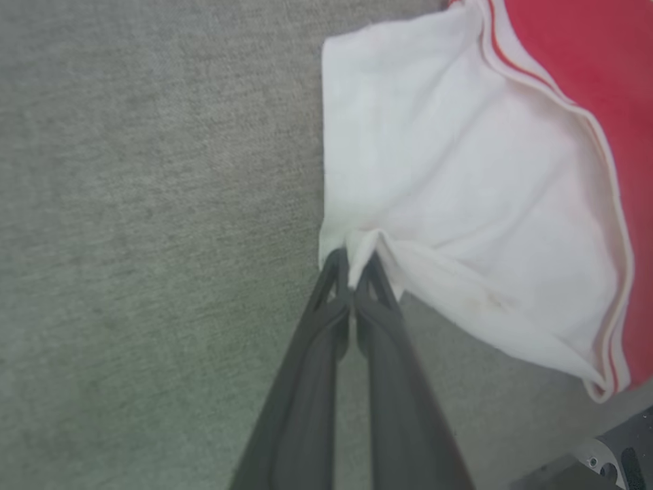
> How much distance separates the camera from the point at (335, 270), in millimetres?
96 mm.
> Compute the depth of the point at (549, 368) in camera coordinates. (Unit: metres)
0.123 m.
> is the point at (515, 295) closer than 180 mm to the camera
Yes.
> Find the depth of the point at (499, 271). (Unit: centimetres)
11.7 cm.
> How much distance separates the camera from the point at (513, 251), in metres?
0.117 m.
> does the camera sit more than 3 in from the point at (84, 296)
Yes.
